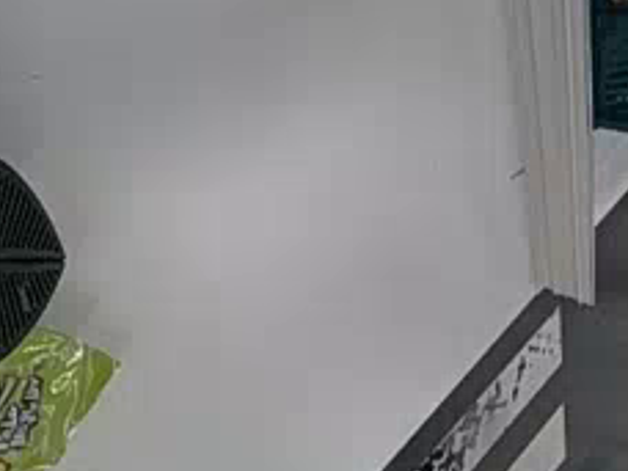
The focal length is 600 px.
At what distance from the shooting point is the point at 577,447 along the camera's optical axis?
349.7cm

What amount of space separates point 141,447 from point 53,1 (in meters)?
0.21

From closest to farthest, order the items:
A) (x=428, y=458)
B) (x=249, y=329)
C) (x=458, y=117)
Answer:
(x=249, y=329) → (x=458, y=117) → (x=428, y=458)

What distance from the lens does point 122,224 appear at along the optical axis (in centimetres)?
24.3

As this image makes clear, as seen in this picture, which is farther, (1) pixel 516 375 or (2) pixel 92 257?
(1) pixel 516 375

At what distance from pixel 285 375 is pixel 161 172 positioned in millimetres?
153

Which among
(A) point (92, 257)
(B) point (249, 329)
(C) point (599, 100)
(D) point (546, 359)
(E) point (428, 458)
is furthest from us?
(D) point (546, 359)

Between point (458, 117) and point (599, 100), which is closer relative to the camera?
point (458, 117)

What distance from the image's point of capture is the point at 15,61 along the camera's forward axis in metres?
0.20

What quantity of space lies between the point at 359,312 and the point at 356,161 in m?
0.10

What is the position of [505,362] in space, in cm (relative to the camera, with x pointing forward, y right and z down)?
(243.9, 74.2, 50.1)

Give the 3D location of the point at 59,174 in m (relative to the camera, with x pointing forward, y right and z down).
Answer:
(0.218, -0.097, -0.023)

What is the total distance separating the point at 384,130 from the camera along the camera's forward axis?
0.34 metres

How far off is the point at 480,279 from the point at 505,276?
0.122ft

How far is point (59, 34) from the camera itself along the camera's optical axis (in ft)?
0.67

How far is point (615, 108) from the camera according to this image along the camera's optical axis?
45.9 cm

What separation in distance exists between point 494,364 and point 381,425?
6.814ft

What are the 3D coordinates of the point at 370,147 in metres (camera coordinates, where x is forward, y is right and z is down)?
(0.332, 0.029, -0.048)

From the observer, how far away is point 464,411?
7.696ft

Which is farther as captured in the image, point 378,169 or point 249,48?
point 378,169

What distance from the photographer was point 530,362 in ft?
8.56

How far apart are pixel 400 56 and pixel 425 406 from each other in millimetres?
272

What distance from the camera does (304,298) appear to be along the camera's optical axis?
1.098ft
